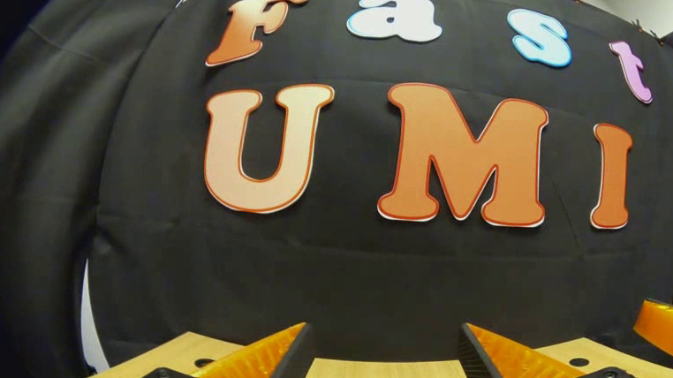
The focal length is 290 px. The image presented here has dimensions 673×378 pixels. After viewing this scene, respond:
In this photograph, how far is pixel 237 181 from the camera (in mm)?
602

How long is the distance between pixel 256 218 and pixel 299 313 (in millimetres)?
246

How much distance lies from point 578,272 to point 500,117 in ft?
1.536

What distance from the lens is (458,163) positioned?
530mm

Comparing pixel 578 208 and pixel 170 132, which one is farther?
pixel 170 132

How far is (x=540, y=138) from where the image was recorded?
20.16 inches

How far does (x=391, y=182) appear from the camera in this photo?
552 millimetres

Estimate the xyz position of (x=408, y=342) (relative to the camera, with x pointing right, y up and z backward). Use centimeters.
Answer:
(14.1, -37.3, -50.7)

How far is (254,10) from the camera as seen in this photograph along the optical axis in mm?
696

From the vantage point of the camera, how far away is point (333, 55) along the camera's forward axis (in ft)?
2.032

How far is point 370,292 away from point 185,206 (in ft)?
1.602

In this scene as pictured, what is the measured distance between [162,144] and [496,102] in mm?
853

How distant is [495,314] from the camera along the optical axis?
0.487 metres

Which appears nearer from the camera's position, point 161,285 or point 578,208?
point 578,208

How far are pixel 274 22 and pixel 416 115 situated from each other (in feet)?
1.724

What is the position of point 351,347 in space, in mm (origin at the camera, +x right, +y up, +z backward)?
(19, -388, -524)

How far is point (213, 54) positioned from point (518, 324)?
113.2 centimetres

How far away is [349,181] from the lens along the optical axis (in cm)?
56.5

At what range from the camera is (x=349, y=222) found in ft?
1.811

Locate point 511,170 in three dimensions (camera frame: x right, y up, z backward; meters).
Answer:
(0.363, 0.048, -0.508)
